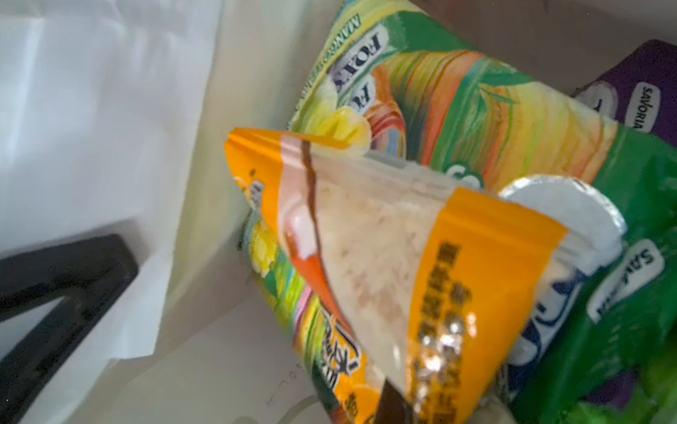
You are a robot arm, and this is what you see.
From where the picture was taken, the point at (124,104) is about 12.0 cm away.
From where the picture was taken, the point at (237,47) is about 14.1 cm away.
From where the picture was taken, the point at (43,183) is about 11.7 cm away.
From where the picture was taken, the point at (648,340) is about 9.8 cm away.
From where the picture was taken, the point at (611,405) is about 10.1 cm away.
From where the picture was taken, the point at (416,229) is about 7.7 cm away.
